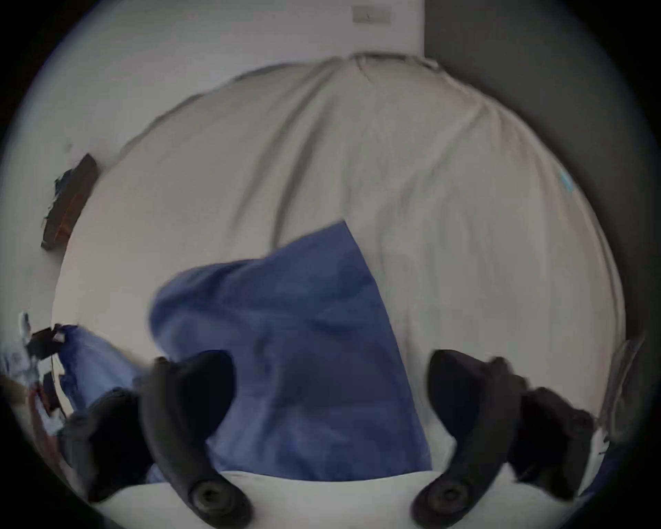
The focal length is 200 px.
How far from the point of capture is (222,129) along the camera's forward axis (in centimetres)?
27.9

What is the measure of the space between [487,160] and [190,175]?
41.7cm

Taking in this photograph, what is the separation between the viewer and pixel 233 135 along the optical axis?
0.839 ft

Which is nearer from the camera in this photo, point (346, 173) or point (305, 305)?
point (305, 305)

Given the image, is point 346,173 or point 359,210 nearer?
point 359,210

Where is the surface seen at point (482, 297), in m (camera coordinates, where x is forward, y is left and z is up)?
(0.119, -0.115, -0.024)

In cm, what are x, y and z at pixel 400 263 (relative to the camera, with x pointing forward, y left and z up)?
(13.8, -5.2, 0.1)

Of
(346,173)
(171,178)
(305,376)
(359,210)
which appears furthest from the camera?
(171,178)

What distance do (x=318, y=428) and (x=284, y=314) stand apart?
8.1 cm

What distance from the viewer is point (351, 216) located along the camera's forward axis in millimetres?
159

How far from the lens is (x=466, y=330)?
0.11 m

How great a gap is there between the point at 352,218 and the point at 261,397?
0.496 feet

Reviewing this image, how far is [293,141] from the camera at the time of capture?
0.713ft

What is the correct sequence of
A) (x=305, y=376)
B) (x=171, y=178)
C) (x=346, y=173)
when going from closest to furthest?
(x=305, y=376)
(x=346, y=173)
(x=171, y=178)

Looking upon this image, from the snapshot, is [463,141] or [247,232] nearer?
[247,232]

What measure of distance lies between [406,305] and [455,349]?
48 millimetres

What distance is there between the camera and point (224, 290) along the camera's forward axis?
0.455 feet

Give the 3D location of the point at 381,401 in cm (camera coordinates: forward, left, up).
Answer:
(10.1, -3.2, -8.5)

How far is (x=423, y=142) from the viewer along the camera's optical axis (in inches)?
7.67

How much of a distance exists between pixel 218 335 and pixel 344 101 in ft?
1.23

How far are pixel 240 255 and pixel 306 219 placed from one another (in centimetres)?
6.4

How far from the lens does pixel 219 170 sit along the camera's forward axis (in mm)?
216

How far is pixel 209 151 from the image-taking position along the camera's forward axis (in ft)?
0.81
